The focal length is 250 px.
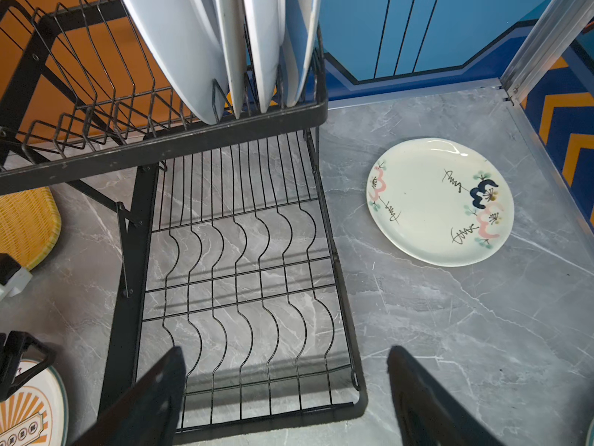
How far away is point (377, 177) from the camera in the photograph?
40.4 cm

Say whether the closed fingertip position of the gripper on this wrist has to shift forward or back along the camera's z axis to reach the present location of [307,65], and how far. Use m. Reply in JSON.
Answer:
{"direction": "forward", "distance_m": 0.053}

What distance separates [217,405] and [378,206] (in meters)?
0.337

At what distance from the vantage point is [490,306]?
0.337 metres

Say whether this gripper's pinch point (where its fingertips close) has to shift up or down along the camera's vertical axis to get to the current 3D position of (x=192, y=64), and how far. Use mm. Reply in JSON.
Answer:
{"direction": "up", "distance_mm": 135}

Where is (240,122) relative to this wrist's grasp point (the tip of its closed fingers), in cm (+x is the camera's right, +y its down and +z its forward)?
(-3.4, -11.3, 7.4)

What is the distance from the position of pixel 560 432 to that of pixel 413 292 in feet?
0.605

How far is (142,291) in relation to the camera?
35.5cm

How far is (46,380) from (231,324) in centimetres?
27.3

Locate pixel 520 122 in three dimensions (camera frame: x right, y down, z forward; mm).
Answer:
(380, -161, 439)

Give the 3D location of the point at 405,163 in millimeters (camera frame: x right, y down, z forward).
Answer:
(177, -92, 415)

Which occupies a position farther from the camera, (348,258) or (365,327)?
(348,258)

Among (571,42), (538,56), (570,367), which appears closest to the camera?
(570,367)

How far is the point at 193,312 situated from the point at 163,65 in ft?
1.035

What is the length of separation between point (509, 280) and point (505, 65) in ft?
1.297

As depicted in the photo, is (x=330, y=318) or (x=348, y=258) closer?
(x=330, y=318)

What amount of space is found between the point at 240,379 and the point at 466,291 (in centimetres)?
31.7

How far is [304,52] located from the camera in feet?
0.472

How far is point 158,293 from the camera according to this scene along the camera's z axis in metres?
0.381

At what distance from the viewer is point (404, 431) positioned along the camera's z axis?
0.287 ft

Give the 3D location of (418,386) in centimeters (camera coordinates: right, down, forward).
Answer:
(3.5, 4.5, 7.6)

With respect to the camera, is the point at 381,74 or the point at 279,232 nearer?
the point at 279,232

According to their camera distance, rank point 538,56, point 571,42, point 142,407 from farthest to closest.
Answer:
point 538,56, point 571,42, point 142,407

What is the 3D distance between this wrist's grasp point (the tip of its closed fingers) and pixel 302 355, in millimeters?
264

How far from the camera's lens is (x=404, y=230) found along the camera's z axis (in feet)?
1.232

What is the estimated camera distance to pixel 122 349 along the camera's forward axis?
30.6 cm

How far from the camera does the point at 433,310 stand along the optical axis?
34.1 centimetres
